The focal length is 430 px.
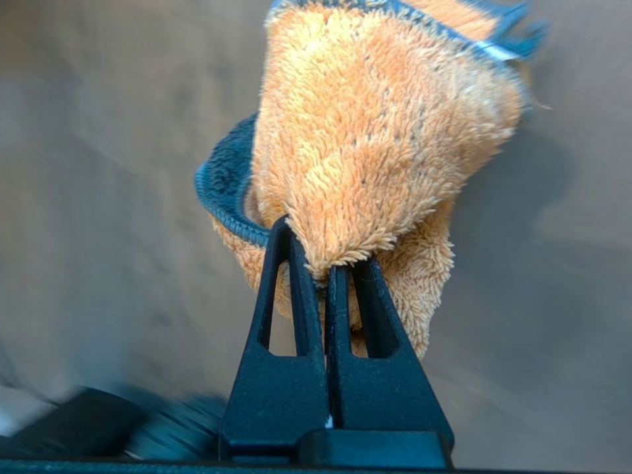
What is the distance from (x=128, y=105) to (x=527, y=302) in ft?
1.037

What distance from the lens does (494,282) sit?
0.809 feet

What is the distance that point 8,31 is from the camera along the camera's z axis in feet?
1.191

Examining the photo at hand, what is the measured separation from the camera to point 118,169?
377mm

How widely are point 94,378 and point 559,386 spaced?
1.988 feet

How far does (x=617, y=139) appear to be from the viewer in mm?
191

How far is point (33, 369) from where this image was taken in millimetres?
736

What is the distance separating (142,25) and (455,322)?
29.1cm

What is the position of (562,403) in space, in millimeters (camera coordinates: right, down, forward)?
(141, 96, 255)

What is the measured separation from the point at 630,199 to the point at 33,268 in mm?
643

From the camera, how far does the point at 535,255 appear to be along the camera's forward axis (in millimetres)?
229

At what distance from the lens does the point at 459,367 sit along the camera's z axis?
0.924ft

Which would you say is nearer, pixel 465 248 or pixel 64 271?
pixel 465 248

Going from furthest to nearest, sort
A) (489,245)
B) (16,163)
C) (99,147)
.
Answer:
1. (16,163)
2. (99,147)
3. (489,245)

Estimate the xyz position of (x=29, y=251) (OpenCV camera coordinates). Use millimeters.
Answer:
(-387, 20, 541)

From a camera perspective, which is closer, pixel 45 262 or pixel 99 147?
pixel 99 147

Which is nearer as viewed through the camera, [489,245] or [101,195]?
[489,245]

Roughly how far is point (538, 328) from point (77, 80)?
0.391 m

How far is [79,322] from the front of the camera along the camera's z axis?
556 mm

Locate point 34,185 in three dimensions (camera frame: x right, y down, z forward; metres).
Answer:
(-0.323, -0.059, 0.462)

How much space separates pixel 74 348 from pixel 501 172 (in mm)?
625

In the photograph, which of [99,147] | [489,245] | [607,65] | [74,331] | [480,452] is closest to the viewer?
[607,65]

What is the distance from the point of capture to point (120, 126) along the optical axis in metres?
0.350
